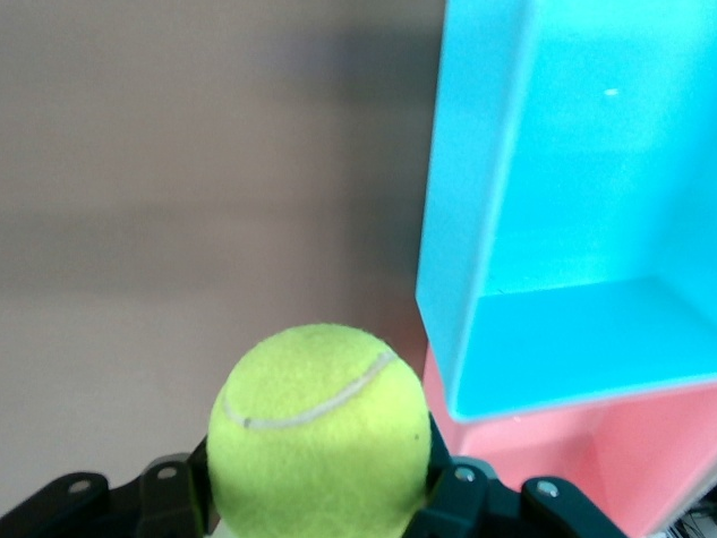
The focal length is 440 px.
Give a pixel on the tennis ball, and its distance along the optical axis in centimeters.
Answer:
[319, 426], 11.7 centimeters

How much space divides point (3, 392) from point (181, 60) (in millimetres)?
257

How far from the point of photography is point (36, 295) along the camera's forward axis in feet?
0.85

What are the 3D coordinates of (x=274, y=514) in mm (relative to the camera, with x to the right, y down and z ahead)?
(-22, 64, 112)

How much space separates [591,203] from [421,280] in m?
0.13

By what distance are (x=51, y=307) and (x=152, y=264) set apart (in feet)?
0.23

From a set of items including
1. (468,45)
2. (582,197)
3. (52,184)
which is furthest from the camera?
(582,197)

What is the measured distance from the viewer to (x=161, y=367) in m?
0.31

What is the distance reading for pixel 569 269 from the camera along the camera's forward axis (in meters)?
0.33

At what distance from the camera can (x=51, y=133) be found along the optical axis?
0.693 feet

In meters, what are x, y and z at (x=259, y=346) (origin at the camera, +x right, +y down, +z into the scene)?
(-0.032, 0.025, 0.144)

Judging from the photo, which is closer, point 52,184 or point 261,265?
point 52,184

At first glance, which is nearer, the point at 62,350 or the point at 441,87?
the point at 441,87

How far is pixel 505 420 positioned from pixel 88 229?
0.40 metres

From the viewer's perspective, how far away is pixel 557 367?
28.5cm

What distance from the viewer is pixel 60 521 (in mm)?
95

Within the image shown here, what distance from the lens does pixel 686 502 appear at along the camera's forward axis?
15.65 inches

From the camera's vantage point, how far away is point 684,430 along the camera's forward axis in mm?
387
